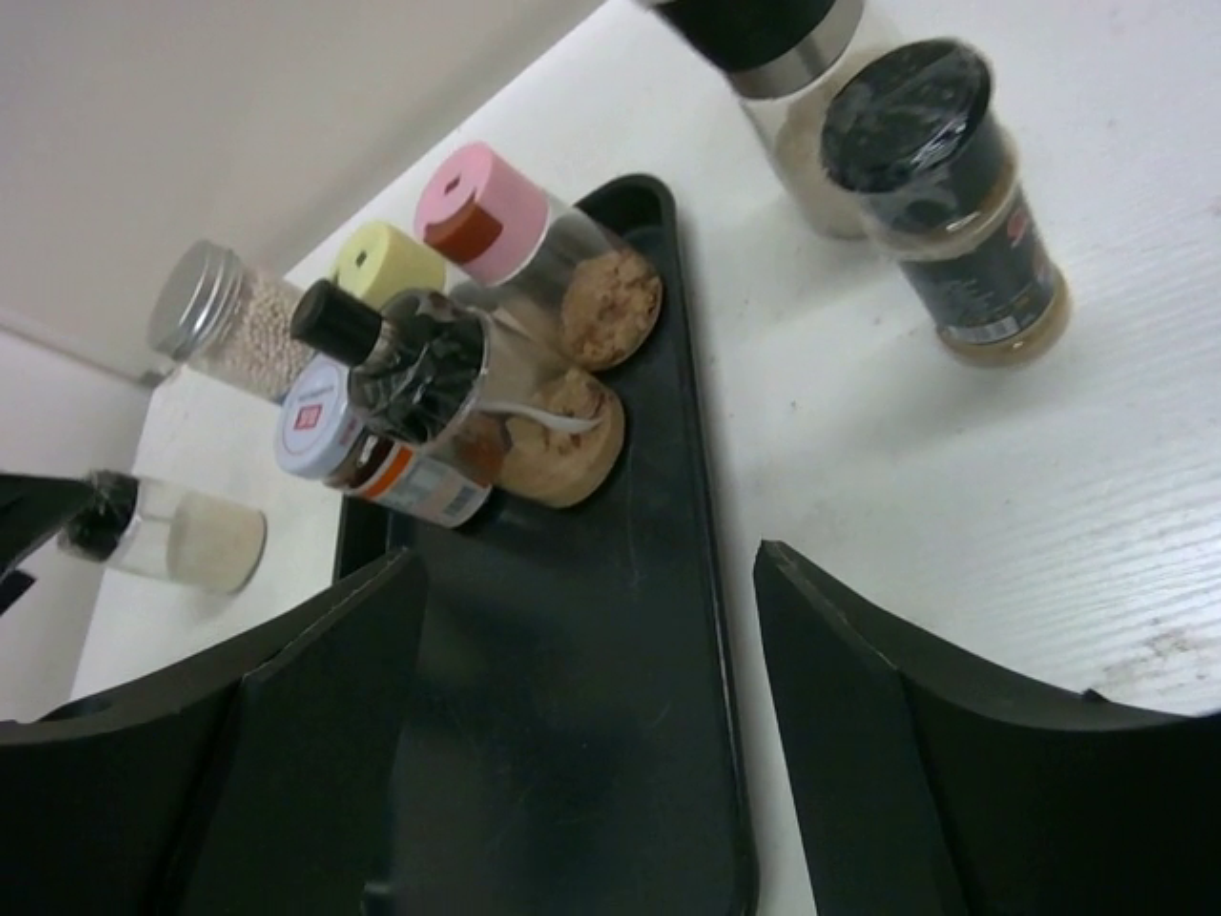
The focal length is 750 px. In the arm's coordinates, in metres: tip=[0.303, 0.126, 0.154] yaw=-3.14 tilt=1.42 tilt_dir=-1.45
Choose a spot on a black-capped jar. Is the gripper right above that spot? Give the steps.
Black-capped jar: pixel (954, 191)
Spot straight below the gripper: (867, 678)
Offset right in the image ≈ 0.077 m
Offset up in the image ≈ 0.087 m
Image right, in the arm's axes = (cos(yaw), sin(yaw)) = (cos(-3.14), sin(-3.14)) = (-1.000, -0.002)
Image up, in the arm's axes = (-sin(yaw), cos(yaw)) = (0.002, -1.000)
Move = offset right · image right + offset up · image up = 0.077 · (-1.000, -0.002) + 0.087 · (0.002, -1.000) = (-0.077, -0.087) m
Goal = tip + move = (0.303, 0.126) + (-0.077, -0.087) = (0.226, 0.039) m
Distance to move = √((-0.077)² + (-0.087)²) = 0.116 m
Lined up (within 0.02 m)? 0.116 ≥ 0.02, so no
